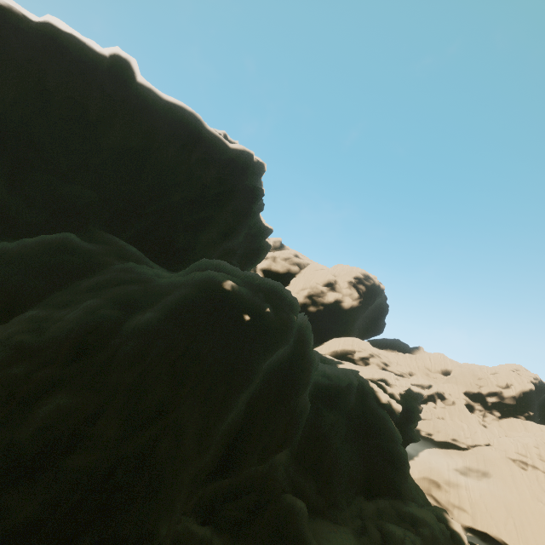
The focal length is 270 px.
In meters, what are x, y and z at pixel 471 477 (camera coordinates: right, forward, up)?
(29.05, 39.81, -29.92)

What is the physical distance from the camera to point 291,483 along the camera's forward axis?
1811 centimetres

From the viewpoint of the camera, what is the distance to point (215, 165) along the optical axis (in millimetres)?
31703

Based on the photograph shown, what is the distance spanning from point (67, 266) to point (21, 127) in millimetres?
14085

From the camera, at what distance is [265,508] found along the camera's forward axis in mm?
16000

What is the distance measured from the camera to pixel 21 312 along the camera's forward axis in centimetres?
1566

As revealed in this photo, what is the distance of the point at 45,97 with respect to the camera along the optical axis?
2236 centimetres

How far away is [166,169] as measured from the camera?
28.1m

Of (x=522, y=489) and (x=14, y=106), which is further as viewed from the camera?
(x=522, y=489)

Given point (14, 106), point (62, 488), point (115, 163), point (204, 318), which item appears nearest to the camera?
point (62, 488)

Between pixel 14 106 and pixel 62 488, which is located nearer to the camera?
pixel 62 488

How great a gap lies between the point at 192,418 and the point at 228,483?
10056 millimetres

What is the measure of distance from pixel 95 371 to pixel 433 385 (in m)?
65.5

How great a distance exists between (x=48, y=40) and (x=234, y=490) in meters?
37.8

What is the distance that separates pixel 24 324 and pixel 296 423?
15734 millimetres

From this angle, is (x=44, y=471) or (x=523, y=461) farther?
(x=523, y=461)

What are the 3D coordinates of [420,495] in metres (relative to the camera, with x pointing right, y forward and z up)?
(14.62, 26.97, -22.04)

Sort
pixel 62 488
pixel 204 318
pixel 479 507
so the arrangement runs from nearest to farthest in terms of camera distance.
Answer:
pixel 62 488
pixel 204 318
pixel 479 507

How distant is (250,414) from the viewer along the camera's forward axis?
54.4 feet

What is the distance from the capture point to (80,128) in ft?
78.8

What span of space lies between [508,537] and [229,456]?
4204cm

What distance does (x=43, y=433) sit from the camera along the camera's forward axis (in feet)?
29.6

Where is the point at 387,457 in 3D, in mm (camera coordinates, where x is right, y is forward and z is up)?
(10890, 25719, -17481)
